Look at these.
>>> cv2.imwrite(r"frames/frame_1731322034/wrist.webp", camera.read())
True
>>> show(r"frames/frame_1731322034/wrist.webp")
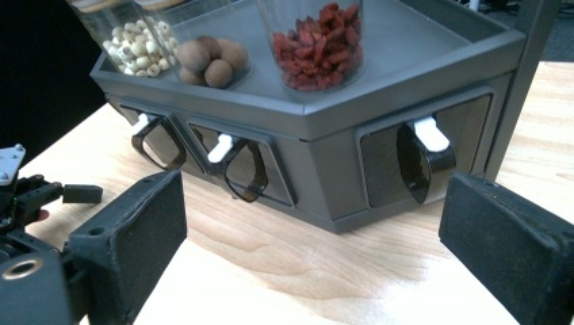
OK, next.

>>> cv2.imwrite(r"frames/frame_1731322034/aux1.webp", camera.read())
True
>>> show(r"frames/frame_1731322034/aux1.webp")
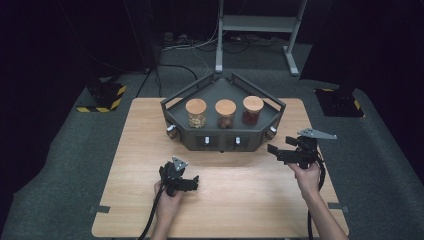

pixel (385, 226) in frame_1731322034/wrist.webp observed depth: 0.25m
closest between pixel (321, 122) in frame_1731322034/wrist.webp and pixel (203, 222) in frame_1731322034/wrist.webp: Pixel (321, 122) in frame_1731322034/wrist.webp
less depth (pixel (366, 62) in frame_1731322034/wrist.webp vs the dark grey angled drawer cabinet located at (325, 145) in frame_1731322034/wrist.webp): The dark grey angled drawer cabinet located at (325, 145) in frame_1731322034/wrist.webp
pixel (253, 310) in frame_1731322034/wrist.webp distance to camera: 0.23m
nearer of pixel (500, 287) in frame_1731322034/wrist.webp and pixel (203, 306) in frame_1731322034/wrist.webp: Pixel (500, 287) in frame_1731322034/wrist.webp
